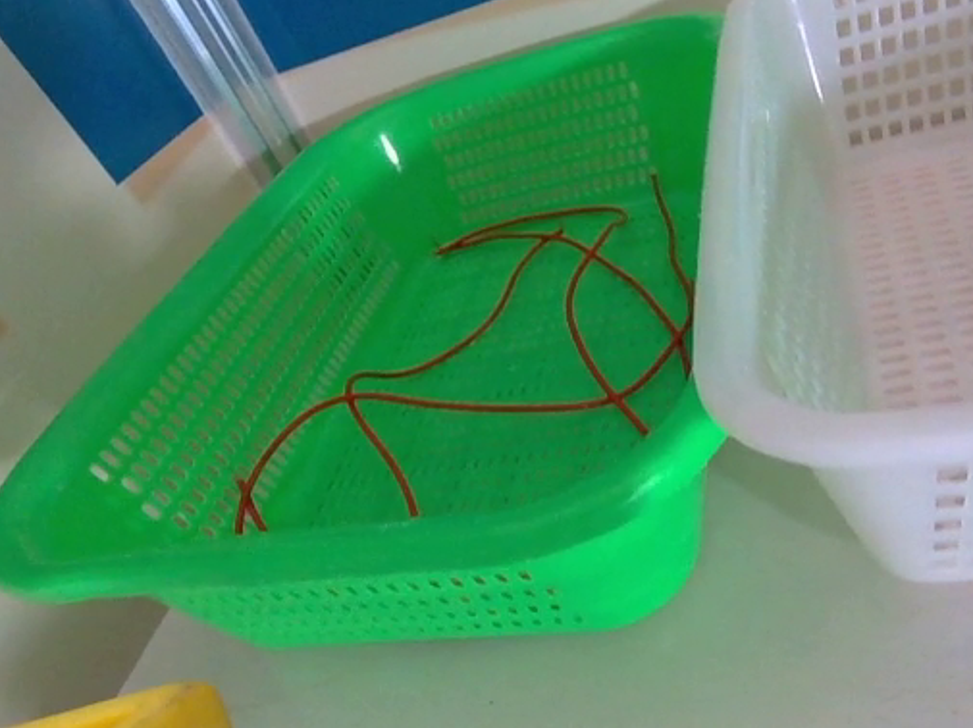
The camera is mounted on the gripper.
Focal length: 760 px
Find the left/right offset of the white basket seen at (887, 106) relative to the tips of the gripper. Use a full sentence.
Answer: The off-center distance of the white basket seen at (887, 106) from the gripper centerline is 15.2 centimeters to the right.
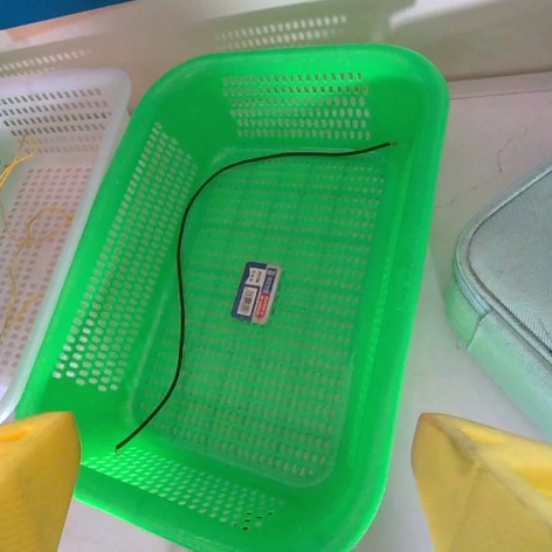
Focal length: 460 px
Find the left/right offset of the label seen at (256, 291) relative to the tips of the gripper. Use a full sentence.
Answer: The off-center distance of the label seen at (256, 291) from the gripper centerline is 1.1 centimeters to the right.
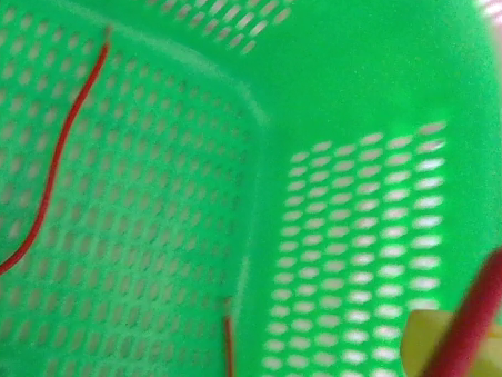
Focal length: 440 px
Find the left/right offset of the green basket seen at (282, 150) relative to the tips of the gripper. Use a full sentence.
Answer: The off-center distance of the green basket from the gripper centerline is 4.5 centimeters to the right.
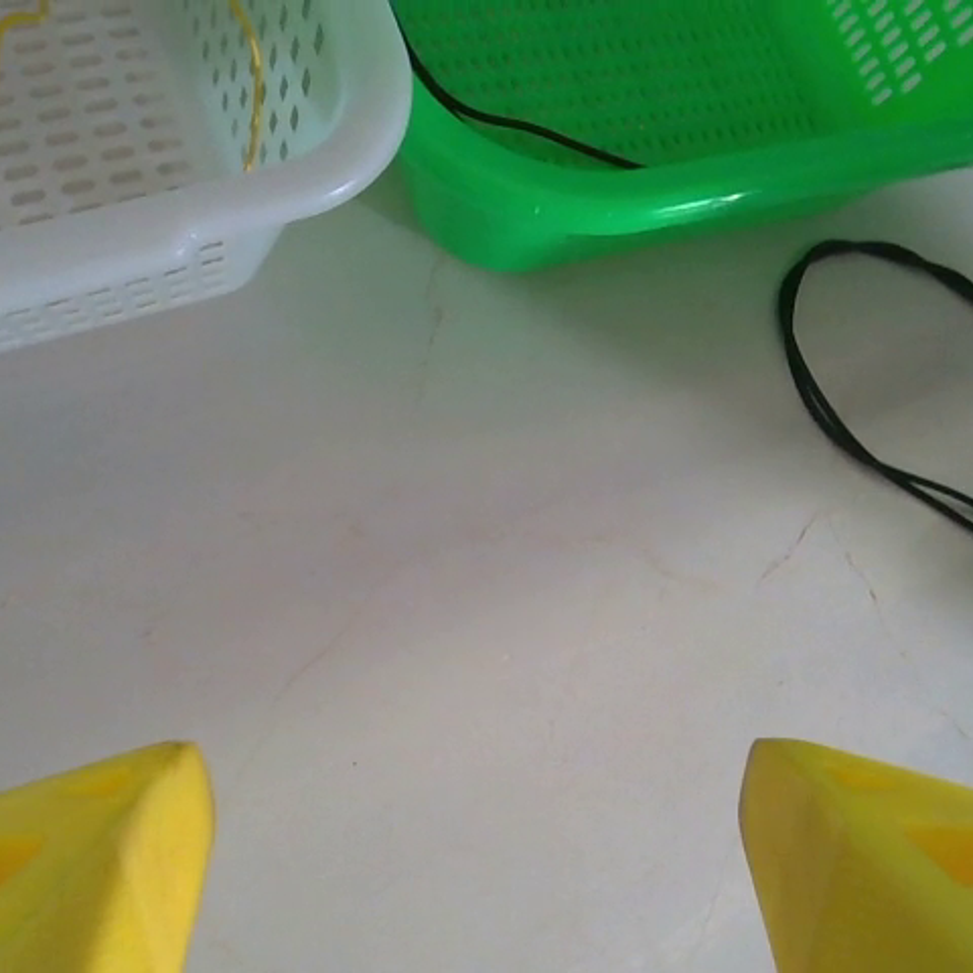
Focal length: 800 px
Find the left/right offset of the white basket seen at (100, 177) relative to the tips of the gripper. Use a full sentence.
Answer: The off-center distance of the white basket seen at (100, 177) from the gripper centerline is 12.5 centimeters to the left.
